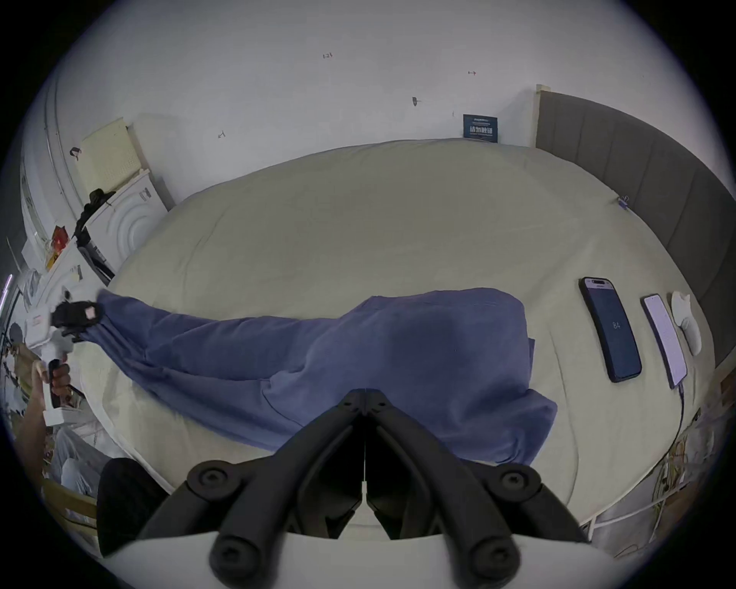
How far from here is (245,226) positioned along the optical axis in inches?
17.07

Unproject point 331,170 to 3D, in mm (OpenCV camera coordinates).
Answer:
(-109, -374, 582)

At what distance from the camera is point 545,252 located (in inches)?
9.68

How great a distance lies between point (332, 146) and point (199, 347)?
1.037 m

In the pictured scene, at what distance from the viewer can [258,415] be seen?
0.511 feet

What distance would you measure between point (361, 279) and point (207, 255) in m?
0.370

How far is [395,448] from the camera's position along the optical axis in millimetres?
60

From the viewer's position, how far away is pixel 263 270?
0.311 meters

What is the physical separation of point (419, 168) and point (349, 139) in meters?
0.590

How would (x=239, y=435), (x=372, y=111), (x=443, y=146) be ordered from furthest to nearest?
(x=372, y=111) > (x=443, y=146) > (x=239, y=435)

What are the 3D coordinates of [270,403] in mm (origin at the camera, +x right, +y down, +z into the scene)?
(-82, 92, 158)

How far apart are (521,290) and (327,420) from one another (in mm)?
248

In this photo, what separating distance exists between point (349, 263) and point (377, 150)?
63.9 centimetres

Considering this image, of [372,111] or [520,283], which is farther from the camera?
[372,111]

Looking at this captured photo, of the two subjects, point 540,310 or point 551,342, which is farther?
point 540,310

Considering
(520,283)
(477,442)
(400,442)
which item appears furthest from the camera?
(520,283)

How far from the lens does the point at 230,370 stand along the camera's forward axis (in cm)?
18.4

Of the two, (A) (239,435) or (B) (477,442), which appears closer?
(B) (477,442)

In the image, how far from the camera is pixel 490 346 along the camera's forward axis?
132 mm

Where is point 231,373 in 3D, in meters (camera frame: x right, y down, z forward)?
(-0.138, 0.079, 0.183)

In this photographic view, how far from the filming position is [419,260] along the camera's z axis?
0.271m

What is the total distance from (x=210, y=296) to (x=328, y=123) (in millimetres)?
944

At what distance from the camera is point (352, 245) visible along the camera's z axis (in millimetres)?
312
